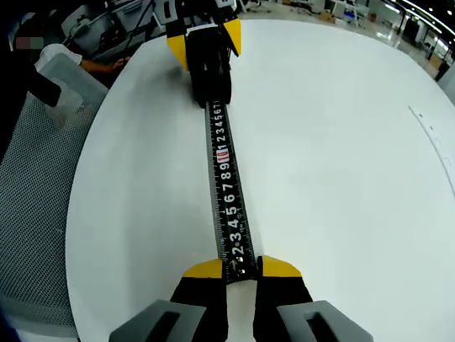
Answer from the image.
Query: Grasp planning: width of the tape measure in centimeters?
Result: about 2.4 centimetres
